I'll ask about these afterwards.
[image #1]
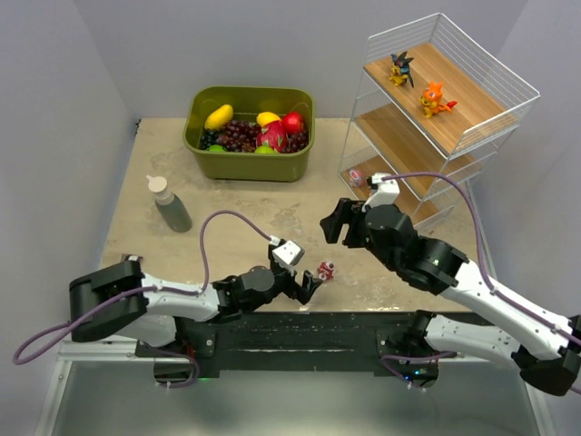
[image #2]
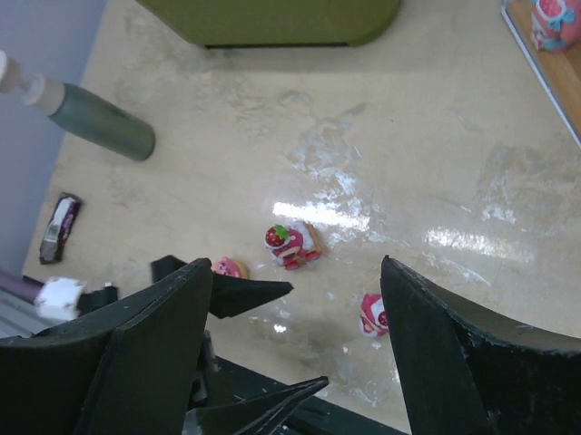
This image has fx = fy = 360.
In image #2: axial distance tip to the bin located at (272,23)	37.5cm.
